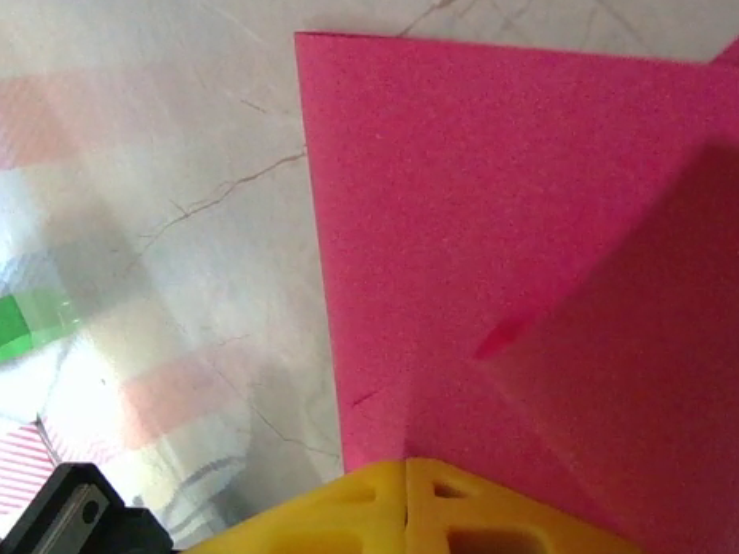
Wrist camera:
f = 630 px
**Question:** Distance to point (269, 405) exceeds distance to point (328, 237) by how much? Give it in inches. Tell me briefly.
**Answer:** Roughly 1.8 inches.

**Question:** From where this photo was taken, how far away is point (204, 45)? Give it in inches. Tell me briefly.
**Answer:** It's about 3.9 inches away.

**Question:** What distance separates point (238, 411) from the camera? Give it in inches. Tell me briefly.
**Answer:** It's roughly 5.9 inches from the lens.

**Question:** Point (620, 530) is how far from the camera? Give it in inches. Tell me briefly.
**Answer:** Approximately 2.6 inches.

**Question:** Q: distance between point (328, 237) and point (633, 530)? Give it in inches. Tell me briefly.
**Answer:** Straight line: 2.0 inches.

